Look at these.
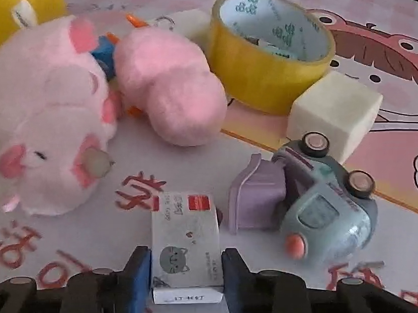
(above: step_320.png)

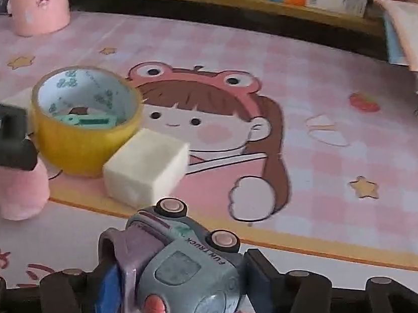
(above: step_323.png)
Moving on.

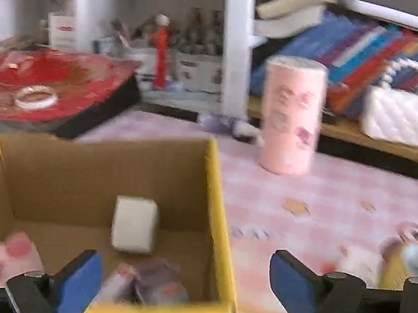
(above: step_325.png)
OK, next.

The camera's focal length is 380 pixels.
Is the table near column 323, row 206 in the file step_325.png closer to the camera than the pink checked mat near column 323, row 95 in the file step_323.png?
No.
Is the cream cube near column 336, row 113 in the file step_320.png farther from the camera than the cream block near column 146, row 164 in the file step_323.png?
No.
